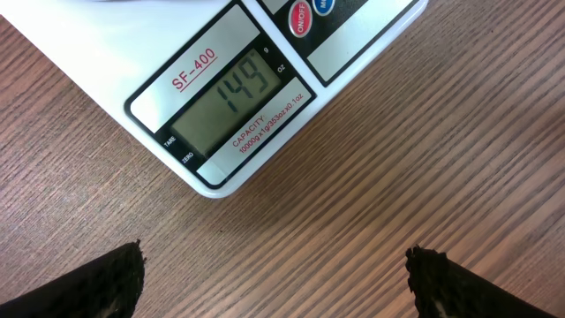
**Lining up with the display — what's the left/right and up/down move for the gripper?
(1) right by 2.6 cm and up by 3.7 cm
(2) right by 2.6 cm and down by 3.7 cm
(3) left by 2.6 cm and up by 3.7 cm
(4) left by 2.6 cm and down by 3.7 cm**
(3) left by 2.6 cm and up by 3.7 cm

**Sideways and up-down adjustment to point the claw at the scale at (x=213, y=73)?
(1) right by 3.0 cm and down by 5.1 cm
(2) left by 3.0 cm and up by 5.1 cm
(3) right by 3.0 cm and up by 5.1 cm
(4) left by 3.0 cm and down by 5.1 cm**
(2) left by 3.0 cm and up by 5.1 cm

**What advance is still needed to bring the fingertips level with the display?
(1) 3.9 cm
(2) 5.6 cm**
(2) 5.6 cm

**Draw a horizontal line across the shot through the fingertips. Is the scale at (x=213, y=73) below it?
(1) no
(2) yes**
(1) no

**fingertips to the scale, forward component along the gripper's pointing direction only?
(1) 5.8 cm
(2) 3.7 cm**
(1) 5.8 cm

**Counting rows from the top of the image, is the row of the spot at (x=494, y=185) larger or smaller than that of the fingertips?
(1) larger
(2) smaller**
(2) smaller

